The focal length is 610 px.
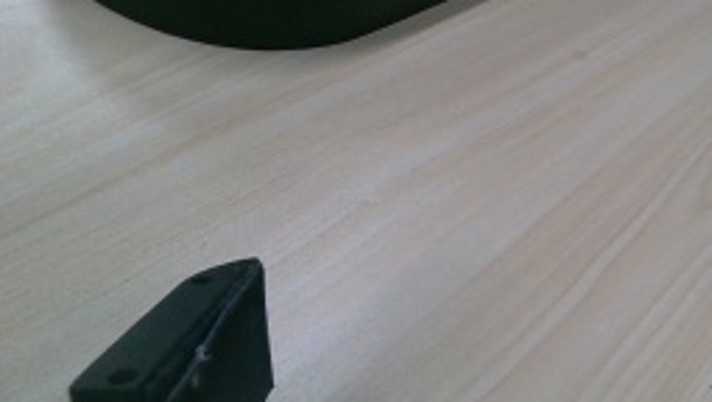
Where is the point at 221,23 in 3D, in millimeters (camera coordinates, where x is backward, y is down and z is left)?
(-205, -56, 41)

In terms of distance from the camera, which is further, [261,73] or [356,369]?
[261,73]

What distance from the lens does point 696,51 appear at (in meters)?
0.271

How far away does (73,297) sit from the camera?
0.507ft

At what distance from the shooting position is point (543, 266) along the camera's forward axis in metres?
0.184

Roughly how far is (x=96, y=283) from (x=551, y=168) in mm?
146

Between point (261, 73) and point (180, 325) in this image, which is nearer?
point (180, 325)

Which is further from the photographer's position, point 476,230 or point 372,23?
point 372,23

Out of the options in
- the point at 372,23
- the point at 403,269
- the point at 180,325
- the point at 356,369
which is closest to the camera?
the point at 180,325

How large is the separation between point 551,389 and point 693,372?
50 mm

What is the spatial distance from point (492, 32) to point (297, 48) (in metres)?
0.082

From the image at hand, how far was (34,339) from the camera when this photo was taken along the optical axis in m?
0.147

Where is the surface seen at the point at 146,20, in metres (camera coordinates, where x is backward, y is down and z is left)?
(-0.209, -0.057, 0.066)

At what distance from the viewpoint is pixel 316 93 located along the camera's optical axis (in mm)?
208

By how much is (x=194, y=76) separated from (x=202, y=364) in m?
0.144

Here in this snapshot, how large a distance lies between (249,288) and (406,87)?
141 millimetres

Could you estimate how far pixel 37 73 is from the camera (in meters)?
0.192

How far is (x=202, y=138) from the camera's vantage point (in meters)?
0.189

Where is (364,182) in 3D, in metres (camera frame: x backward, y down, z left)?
(-0.190, -0.005, -0.003)

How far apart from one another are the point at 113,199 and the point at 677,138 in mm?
204

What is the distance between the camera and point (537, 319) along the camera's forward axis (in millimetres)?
172

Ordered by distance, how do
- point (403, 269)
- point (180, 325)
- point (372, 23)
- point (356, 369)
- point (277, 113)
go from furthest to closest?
point (372, 23), point (277, 113), point (403, 269), point (356, 369), point (180, 325)

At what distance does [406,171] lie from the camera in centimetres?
19.6
